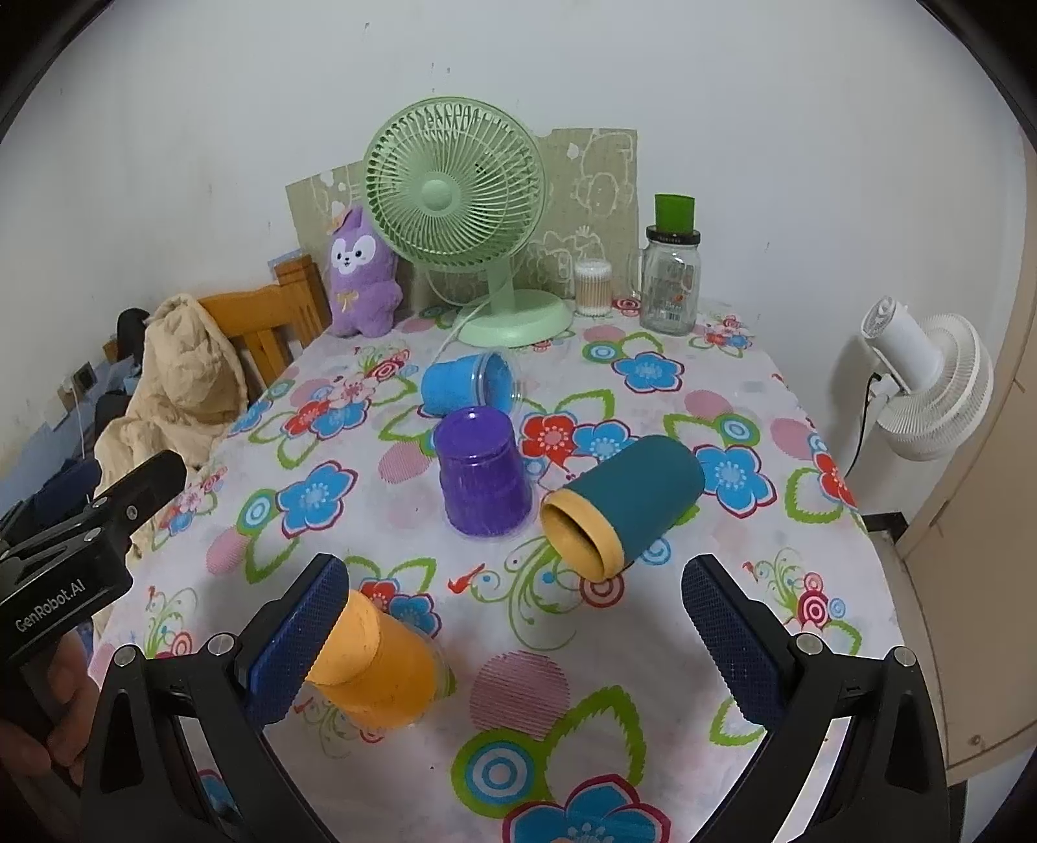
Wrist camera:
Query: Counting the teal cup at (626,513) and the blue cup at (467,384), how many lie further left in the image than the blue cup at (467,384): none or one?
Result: None
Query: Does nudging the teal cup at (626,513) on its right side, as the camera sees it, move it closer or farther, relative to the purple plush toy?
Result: Closer
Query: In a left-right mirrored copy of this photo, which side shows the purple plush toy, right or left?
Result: Right
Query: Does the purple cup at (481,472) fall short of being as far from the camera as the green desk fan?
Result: Yes
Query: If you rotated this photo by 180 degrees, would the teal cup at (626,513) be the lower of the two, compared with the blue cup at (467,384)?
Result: No
